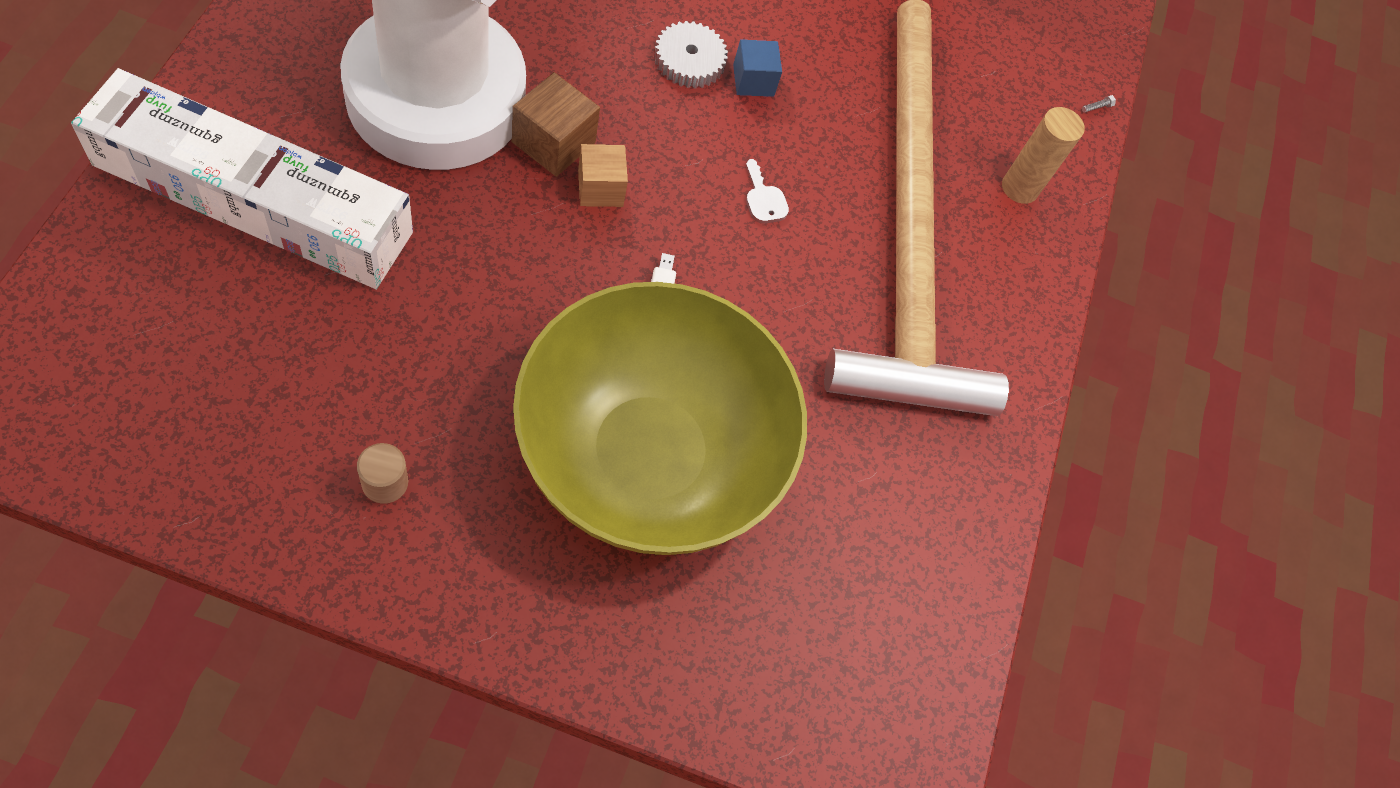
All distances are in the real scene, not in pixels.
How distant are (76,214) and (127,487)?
0.181 meters

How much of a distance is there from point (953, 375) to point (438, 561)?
0.326 metres

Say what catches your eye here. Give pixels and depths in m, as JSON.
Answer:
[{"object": "hammer", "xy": [915, 259], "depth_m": 0.754}, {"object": "bolt", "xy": [1099, 104], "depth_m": 0.864}]

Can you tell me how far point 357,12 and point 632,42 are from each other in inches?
7.40

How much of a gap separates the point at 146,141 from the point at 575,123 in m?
0.251

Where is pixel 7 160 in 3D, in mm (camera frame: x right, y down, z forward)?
(-942, -318, 1594)

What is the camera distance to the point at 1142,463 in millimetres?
1680

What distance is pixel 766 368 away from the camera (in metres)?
0.685

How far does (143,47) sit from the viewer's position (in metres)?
1.707

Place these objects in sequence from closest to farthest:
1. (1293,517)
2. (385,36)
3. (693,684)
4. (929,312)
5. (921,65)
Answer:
1. (693,684)
2. (385,36)
3. (929,312)
4. (921,65)
5. (1293,517)

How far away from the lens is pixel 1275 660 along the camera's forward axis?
1.582 m

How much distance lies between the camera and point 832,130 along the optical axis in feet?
2.691

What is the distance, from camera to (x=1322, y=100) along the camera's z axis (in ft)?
6.742

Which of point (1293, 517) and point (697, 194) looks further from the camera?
point (1293, 517)

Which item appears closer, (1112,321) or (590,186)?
(590,186)

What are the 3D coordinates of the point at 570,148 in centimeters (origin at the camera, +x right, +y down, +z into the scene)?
(-8.3, -15.8, 75.3)

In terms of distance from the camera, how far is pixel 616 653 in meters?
0.640

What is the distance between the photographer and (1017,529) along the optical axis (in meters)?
0.711
